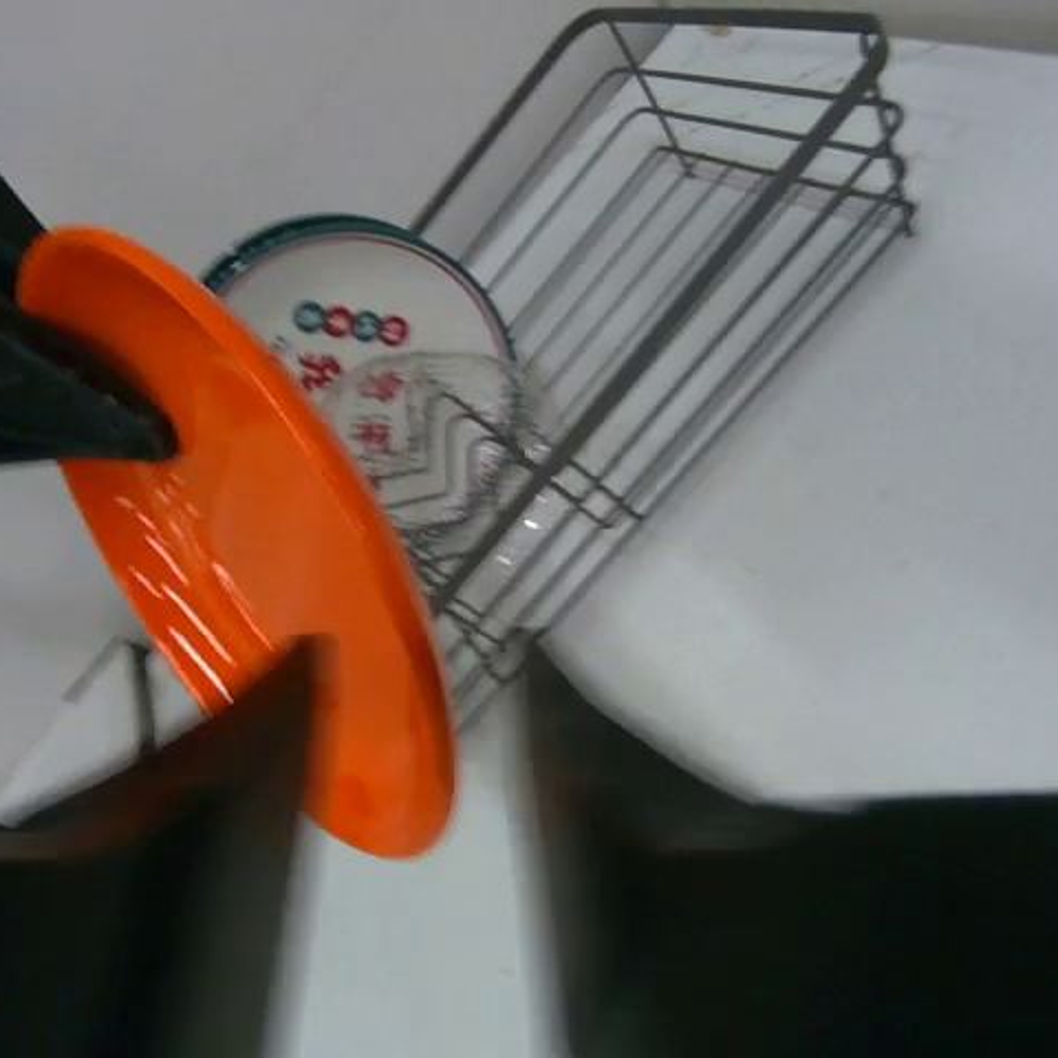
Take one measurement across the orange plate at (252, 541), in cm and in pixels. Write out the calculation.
True span ≈ 13.8 cm
Edges: (62, 233), (429, 845)
Span in the image = sqrt((429 - 62)^2 + (845 - 233)^2) = 714 px
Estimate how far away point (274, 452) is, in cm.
18.0
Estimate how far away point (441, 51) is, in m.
0.65
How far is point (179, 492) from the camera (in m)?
0.22
